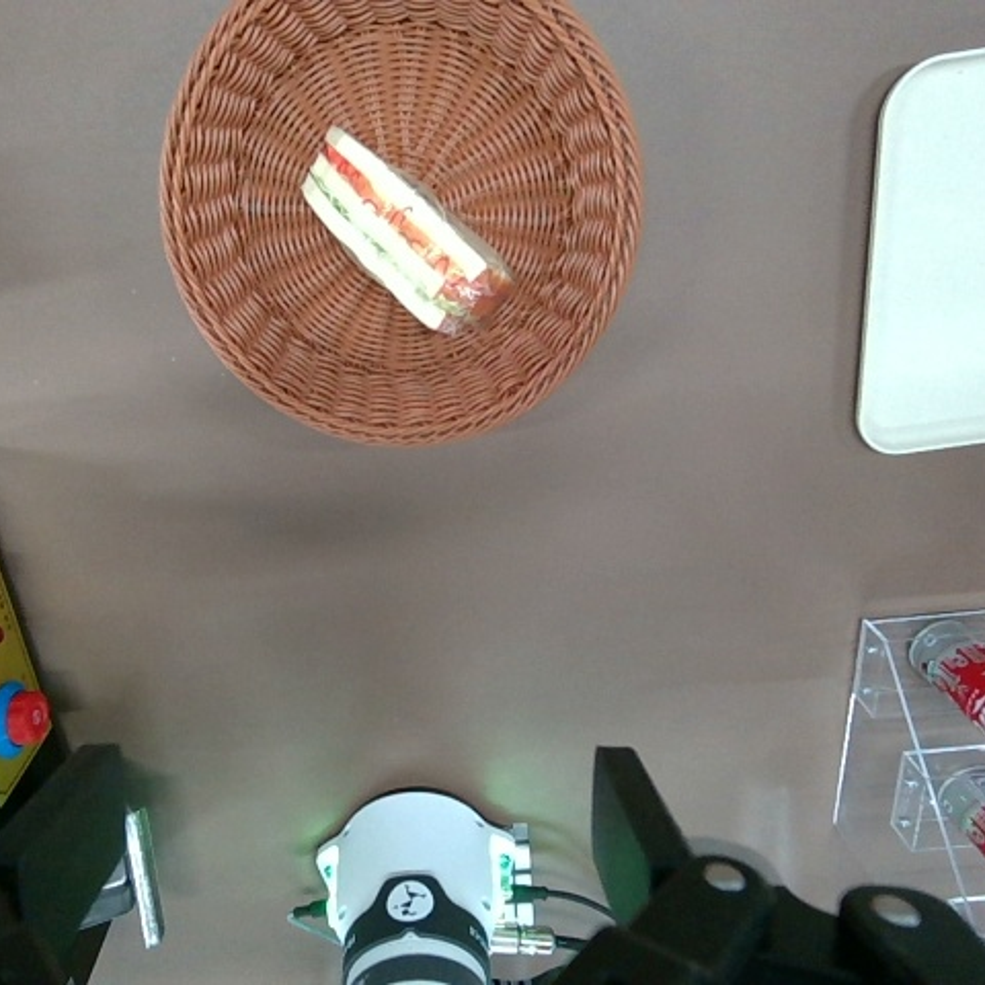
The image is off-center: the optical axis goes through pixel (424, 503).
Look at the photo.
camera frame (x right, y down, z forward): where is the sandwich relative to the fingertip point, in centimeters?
(-0.1, -20.4, 28.1)

